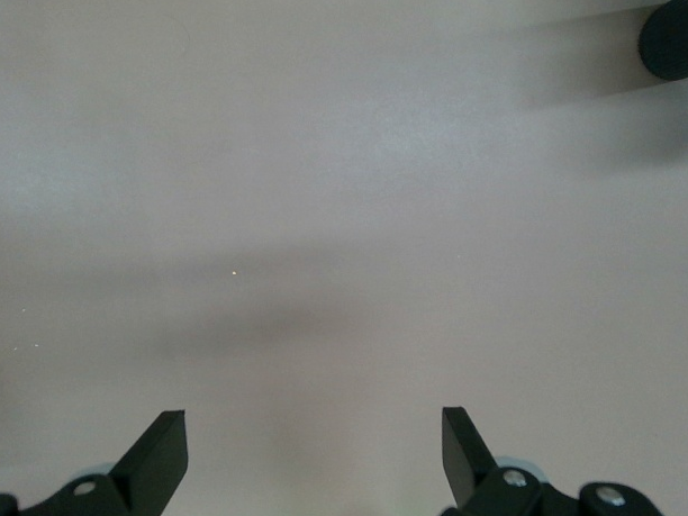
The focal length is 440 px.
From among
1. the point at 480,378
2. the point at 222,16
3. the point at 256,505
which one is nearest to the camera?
the point at 222,16

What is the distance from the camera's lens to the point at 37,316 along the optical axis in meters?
0.623

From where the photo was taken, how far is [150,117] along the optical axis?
572 mm

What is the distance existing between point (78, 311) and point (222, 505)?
36.7 centimetres

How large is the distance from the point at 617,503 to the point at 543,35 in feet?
1.958

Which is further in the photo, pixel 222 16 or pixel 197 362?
pixel 197 362

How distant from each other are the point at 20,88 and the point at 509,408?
2.649ft

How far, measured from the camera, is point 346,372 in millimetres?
630

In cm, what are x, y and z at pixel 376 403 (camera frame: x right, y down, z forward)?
(4.7, 21.3, 63.8)

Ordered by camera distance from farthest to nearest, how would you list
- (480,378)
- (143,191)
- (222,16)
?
(480,378)
(143,191)
(222,16)

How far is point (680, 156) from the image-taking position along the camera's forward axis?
0.569 meters

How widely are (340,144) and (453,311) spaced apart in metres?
0.279

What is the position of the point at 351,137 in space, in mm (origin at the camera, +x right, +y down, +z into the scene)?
(10, -158, 573)

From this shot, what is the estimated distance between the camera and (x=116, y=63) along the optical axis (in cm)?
56.1

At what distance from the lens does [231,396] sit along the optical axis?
0.640 m

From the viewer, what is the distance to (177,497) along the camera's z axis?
67.1 centimetres

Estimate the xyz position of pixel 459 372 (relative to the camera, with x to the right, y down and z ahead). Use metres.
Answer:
(0.166, 0.166, 0.627)

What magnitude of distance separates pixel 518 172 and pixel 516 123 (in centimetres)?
6.4

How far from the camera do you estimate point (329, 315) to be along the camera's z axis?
616 mm

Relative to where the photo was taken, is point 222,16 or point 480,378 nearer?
point 222,16

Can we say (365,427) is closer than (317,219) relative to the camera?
No

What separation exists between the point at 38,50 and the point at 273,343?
0.496 metres

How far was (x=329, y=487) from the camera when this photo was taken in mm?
663
